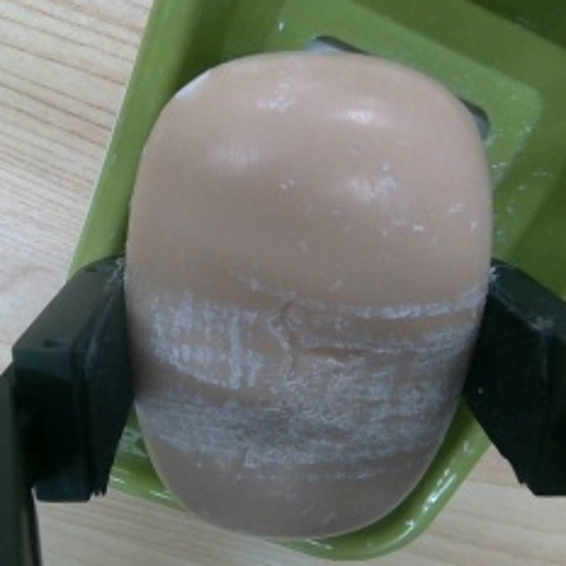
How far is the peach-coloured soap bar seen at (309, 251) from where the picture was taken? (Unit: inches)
2.6
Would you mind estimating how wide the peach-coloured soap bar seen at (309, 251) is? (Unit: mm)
52
